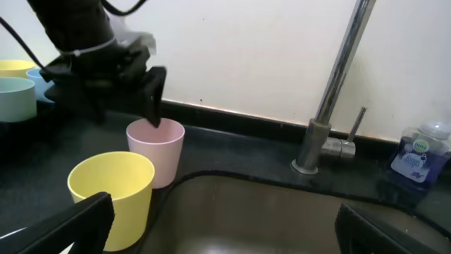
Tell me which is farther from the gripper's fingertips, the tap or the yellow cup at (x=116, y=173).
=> The tap.
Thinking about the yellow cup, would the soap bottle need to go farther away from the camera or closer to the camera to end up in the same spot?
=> Closer.
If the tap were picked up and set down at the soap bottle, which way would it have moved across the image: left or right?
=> Right.
